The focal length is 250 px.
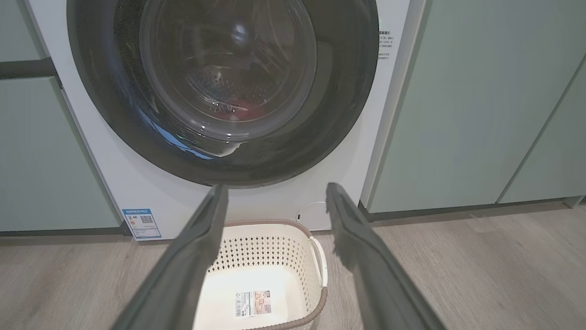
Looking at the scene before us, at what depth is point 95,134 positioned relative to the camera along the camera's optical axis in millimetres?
473

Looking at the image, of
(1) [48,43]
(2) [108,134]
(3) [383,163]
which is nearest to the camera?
(1) [48,43]

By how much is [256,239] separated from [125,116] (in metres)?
0.38

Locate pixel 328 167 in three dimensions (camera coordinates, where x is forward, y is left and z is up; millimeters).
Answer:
(588, -81, -5)

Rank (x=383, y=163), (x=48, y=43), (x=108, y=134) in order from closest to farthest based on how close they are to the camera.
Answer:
1. (x=48, y=43)
2. (x=108, y=134)
3. (x=383, y=163)

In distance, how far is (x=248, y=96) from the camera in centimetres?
48.8

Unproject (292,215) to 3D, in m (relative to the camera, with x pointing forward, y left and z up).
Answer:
(0.671, 0.002, -0.132)

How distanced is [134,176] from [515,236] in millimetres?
1076

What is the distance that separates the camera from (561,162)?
27.94 inches

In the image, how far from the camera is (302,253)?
58.6 cm

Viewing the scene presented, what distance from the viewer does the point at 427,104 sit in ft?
1.74

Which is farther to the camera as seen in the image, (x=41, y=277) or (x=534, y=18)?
(x=41, y=277)

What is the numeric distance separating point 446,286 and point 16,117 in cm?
100.4

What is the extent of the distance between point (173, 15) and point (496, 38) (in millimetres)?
582

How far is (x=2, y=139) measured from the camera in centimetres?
45.4

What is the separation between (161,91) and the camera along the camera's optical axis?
45.5 cm

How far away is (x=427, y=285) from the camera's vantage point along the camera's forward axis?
0.63m

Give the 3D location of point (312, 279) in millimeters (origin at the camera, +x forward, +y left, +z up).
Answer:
(534, -40, -240)

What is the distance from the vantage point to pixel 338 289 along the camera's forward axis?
2.006ft

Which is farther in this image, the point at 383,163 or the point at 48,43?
the point at 383,163

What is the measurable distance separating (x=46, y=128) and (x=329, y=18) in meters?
0.56

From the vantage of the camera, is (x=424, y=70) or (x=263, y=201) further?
(x=263, y=201)

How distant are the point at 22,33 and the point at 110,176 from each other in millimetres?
294
